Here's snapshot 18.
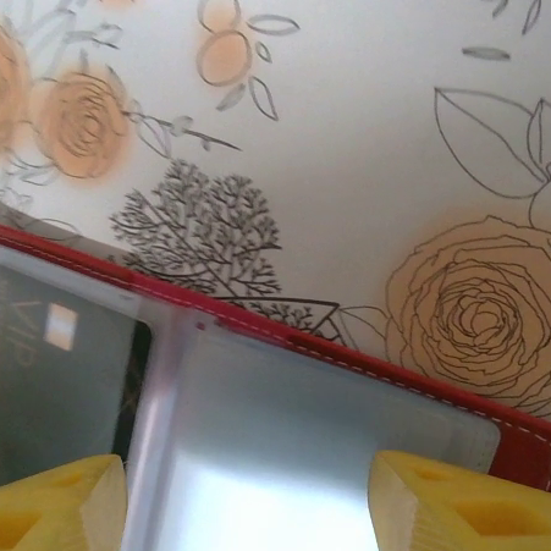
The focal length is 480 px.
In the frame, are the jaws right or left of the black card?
Right
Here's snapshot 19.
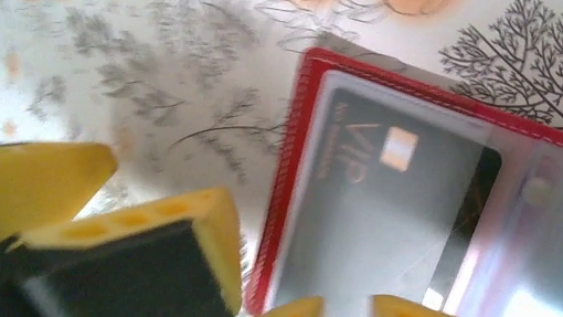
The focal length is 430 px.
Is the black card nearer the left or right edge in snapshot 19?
Right
